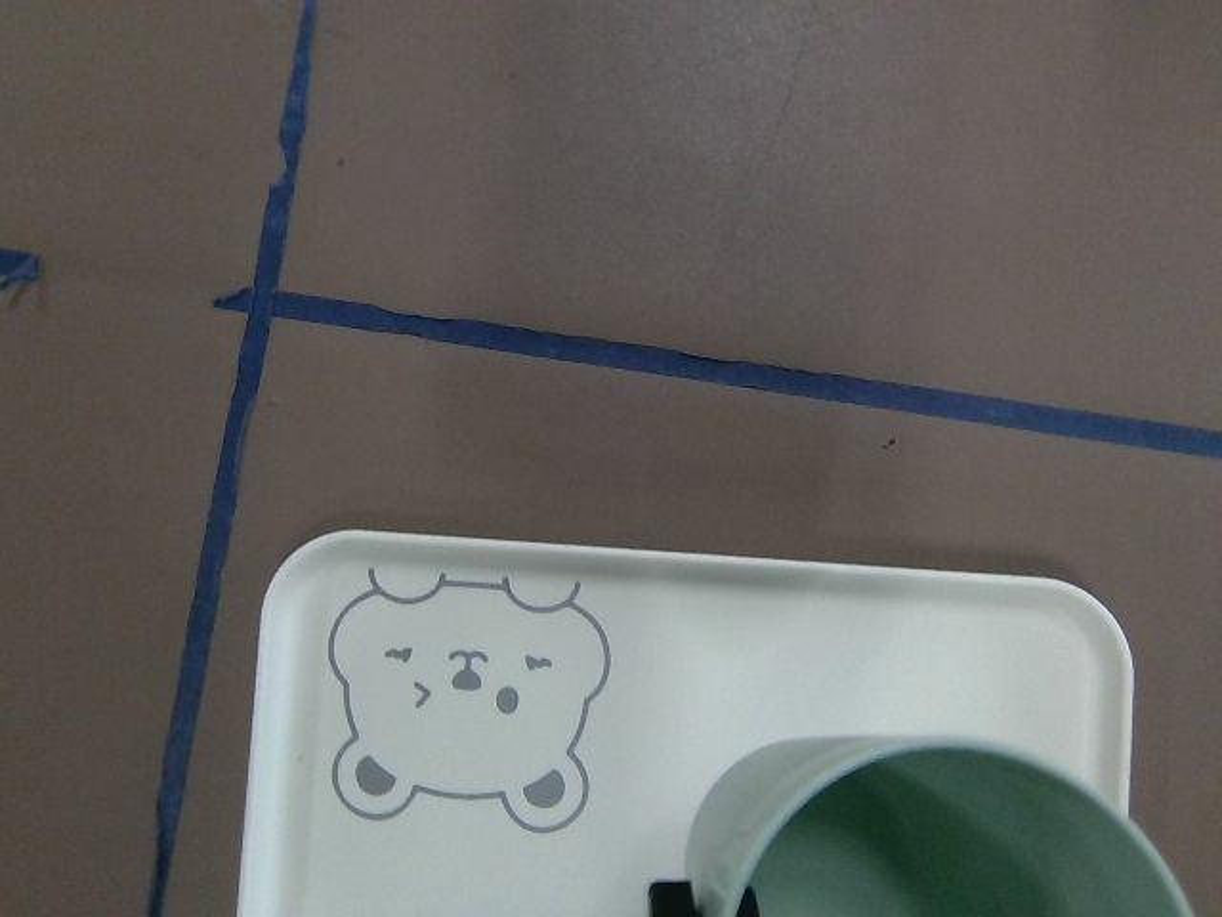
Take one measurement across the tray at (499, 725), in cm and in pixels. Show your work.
Real span: about 31.3 cm
Edge pixels: (254, 724), (1129, 724)
Apparent span = 1129 - 254 = 875 px
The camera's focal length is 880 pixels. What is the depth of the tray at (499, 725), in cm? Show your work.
Distance = focal length * real span / apparent span = 880 * 31.3 / 875 = 31.5 cm
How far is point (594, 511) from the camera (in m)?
0.327
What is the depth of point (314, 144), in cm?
33.7
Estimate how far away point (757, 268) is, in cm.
33.2
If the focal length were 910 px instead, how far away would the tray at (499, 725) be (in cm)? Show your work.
Distance = focal length * real span / apparent span = 910 * 31.3 / 875 = 32.6 cm
